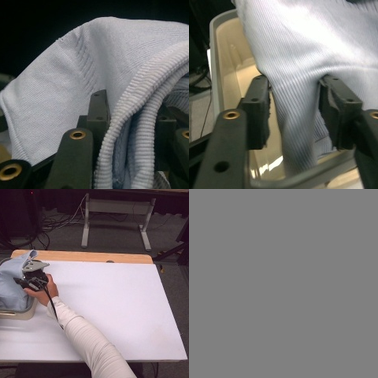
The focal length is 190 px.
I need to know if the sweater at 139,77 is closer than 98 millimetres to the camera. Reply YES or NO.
YES.
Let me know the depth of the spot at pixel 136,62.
~81 millimetres.
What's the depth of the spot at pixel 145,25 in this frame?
~97 millimetres.
